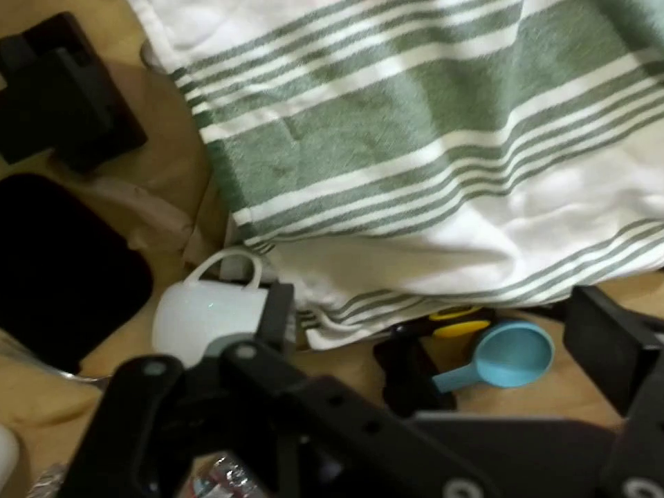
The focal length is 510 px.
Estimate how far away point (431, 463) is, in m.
0.073
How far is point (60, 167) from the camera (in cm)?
40.5
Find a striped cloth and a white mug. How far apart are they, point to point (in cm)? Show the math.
Striped cloth: pixel (481, 151), depth ≈ 39.0 cm
White mug: pixel (207, 310), depth ≈ 40.8 cm
Difference across the image ≈ 24.8 cm
Depth difference = 40.8 - 39.0 = 1.8 cm
Distance = √(difference across the image² + depth difference²) = √(24.8² + 1.8²) = 24.9 cm
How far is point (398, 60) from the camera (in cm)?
36.4
